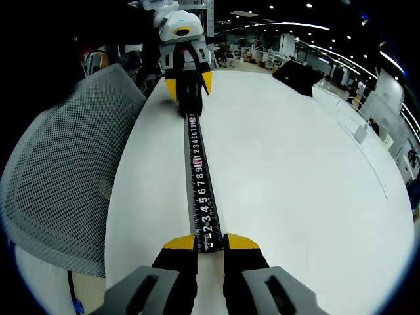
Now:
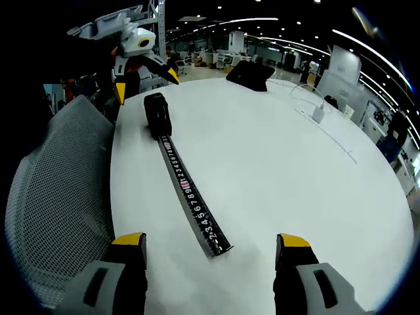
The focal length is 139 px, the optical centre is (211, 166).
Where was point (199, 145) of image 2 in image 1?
[227, 132]
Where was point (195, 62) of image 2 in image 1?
[245, 57]
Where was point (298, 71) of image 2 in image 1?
[345, 89]
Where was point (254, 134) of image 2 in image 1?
[291, 135]
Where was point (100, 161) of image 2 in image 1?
[122, 129]
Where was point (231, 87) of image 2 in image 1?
[277, 85]
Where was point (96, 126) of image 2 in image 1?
[126, 95]
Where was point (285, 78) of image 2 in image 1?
[332, 91]
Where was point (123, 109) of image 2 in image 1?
[158, 84]
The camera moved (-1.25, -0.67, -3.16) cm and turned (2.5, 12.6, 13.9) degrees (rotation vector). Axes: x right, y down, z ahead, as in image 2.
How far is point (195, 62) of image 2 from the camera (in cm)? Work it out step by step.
In image 1: (245, 57)
Lens distortion: too large to triangulate
Depth by eye ≈ 376.1 cm
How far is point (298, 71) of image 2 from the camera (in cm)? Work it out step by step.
In image 1: (345, 89)
Lens distortion: too large to triangulate
Depth by eye ≈ 362.5 cm
